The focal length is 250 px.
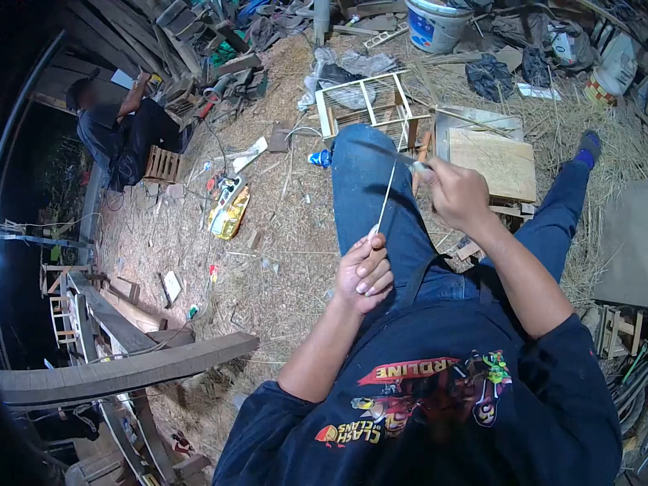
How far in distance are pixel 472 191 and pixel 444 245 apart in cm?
54.2

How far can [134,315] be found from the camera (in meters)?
1.291

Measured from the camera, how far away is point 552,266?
1.394ft

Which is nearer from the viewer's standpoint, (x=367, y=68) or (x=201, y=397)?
(x=367, y=68)

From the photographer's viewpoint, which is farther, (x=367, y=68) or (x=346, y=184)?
(x=367, y=68)

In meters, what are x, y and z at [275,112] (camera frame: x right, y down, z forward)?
(-0.260, -0.650, 1.118)

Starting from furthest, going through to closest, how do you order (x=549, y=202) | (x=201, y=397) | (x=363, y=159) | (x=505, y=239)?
1. (x=201, y=397)
2. (x=549, y=202)
3. (x=363, y=159)
4. (x=505, y=239)

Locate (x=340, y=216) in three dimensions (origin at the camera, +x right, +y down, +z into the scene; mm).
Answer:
(30, -50, 464)

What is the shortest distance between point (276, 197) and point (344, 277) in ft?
2.709

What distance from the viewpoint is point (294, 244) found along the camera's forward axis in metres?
1.027

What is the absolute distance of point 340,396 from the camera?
0.290 meters

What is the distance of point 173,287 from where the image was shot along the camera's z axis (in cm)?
131.1

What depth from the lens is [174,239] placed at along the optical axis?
136.7 centimetres

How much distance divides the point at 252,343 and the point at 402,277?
789 mm

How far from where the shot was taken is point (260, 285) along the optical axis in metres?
1.060

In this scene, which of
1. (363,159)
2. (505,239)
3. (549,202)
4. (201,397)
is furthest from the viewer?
(201,397)

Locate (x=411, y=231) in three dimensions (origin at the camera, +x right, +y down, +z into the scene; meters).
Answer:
(0.156, -0.020, 0.429)

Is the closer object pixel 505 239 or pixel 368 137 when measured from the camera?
pixel 505 239

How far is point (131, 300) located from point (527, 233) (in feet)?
7.255

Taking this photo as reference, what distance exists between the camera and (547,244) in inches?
17.35

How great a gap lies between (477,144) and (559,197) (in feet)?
1.085

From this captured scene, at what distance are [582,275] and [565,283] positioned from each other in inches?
3.32

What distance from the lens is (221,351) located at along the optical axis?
785mm
